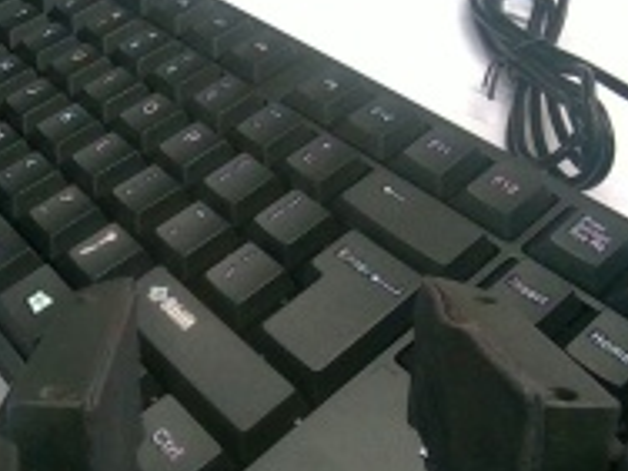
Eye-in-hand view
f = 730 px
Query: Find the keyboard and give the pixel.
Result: (175, 111)
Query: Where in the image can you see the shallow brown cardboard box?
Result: Not in the image.
